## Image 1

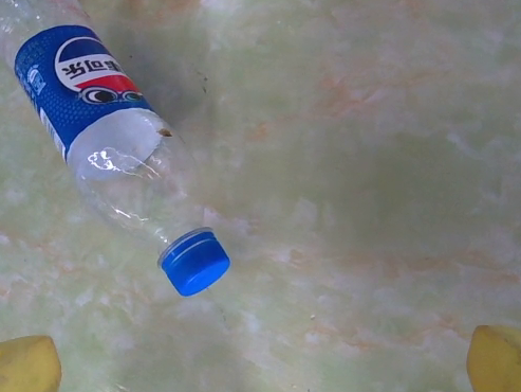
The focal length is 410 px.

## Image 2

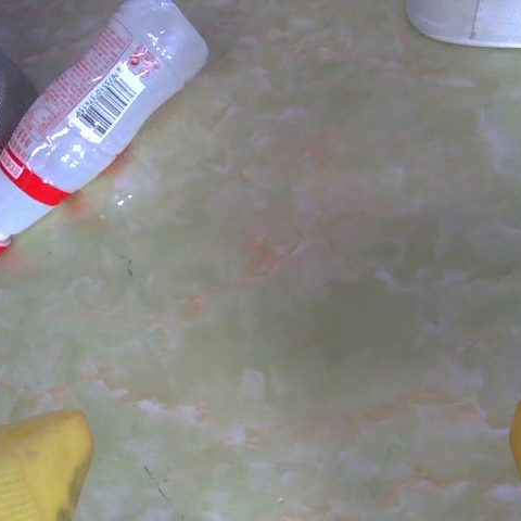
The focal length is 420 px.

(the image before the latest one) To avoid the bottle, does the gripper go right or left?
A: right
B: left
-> A
